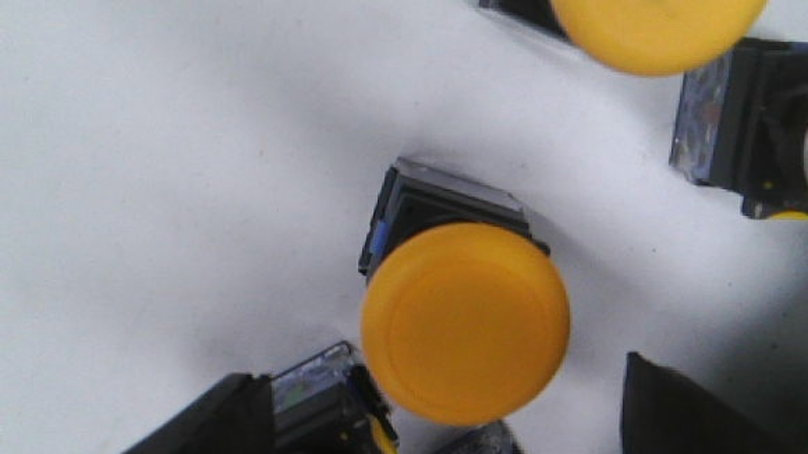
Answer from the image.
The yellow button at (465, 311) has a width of 3.7 centimeters.
